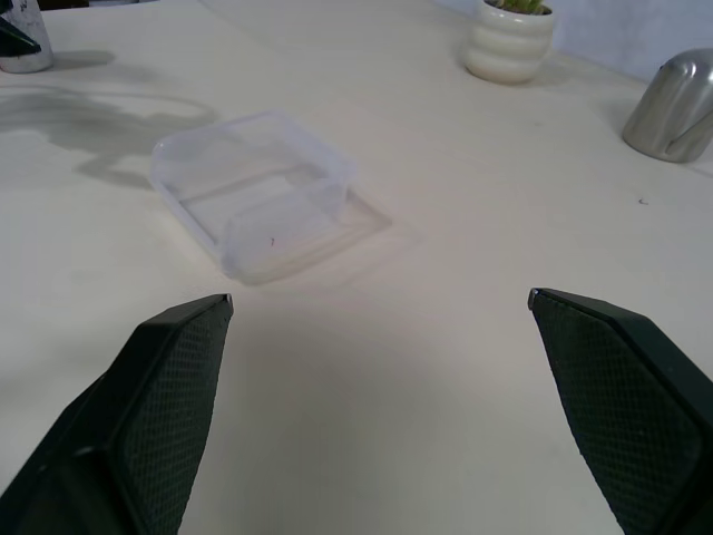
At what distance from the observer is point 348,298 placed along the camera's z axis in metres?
0.278

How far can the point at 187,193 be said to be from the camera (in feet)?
1.102

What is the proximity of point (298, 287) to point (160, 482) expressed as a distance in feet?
0.715

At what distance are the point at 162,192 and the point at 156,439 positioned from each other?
0.300 m

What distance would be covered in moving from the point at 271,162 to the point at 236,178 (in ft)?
0.118

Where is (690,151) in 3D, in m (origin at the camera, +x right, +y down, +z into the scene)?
(0.357, -0.116, 0.447)

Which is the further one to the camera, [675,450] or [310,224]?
[310,224]

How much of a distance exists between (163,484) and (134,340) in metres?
0.023

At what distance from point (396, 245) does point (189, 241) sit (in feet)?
0.476

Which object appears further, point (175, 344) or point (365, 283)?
point (365, 283)

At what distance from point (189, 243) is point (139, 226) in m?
0.043

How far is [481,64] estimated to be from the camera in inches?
22.74

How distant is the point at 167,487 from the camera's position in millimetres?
67

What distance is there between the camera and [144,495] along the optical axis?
6.0cm

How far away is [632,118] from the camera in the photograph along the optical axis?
0.476 m

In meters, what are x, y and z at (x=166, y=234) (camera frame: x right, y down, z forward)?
(-0.126, -0.020, 0.303)

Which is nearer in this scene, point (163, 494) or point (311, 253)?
point (163, 494)

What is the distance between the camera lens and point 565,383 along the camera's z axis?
87 mm

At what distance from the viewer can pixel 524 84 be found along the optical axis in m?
0.582

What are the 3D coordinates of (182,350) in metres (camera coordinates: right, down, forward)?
(-0.028, 0.015, 0.073)

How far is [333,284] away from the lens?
287 mm
